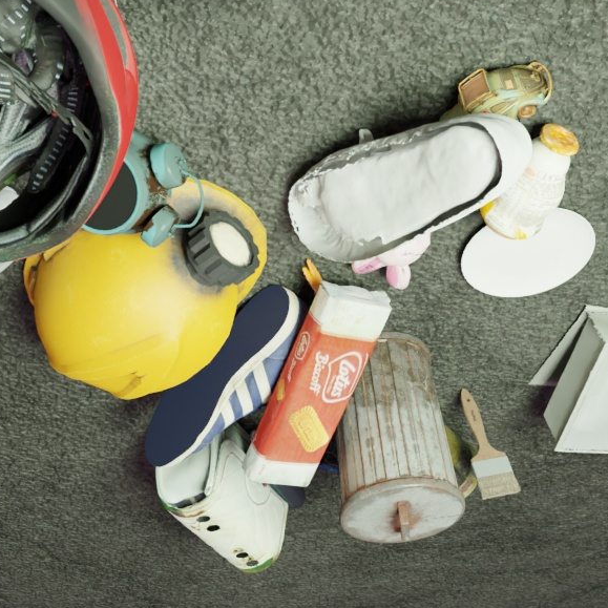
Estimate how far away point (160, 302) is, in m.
0.832
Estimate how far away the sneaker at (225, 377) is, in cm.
102.5
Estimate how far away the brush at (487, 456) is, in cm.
113.1
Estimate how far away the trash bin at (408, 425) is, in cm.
104.5
